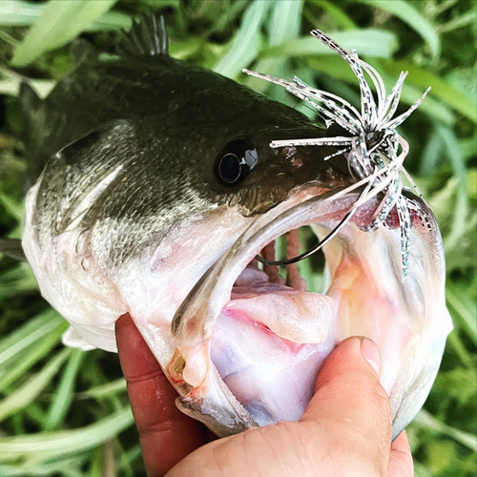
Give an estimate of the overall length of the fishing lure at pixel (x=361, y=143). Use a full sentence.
The actual length of the fishing lure at pixel (x=361, y=143) is close to 85 mm.
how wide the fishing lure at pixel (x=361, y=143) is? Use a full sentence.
To fit around the fishing lure at pixel (x=361, y=143), the fingers should spread 53 mm.
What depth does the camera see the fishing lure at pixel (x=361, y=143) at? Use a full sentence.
From where the picture was taken, the fishing lure at pixel (x=361, y=143) is about 215 mm away.
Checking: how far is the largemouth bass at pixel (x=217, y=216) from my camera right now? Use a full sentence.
The camera is separated from the largemouth bass at pixel (x=217, y=216) by 227 mm.
